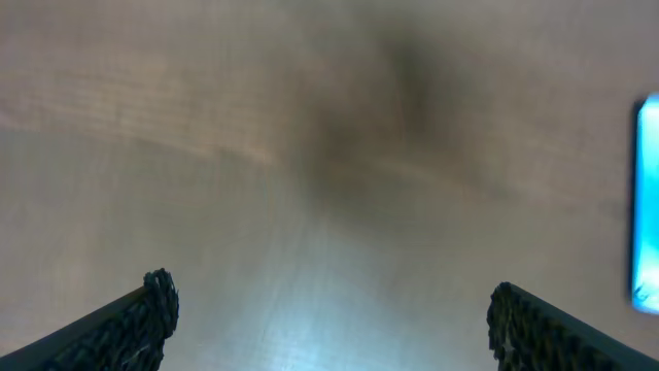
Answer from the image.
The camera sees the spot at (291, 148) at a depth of 27.3cm.
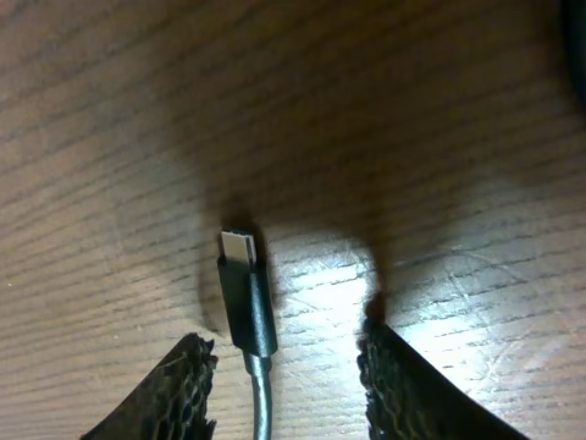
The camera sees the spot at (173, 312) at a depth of 9.9cm.
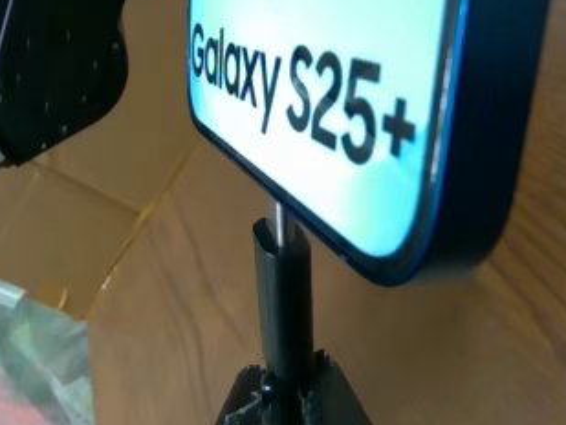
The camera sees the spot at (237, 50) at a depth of 7.9cm.
